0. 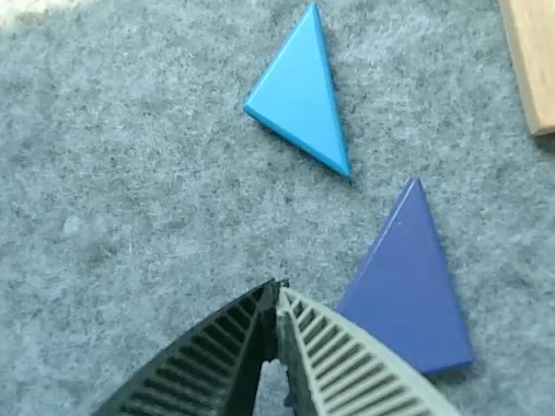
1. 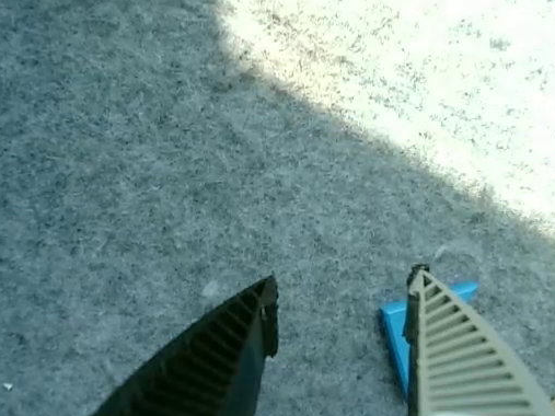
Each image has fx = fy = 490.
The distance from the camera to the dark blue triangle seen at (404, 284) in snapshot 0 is 11.8 centimeters.
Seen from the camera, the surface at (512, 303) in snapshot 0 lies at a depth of 12.0 centimeters.
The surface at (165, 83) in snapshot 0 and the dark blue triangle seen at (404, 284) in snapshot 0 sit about 8.9 centimeters from each other.
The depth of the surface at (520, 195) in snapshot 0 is 12.1 centimeters.
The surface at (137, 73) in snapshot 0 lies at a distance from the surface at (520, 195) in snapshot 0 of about 11.3 centimeters.
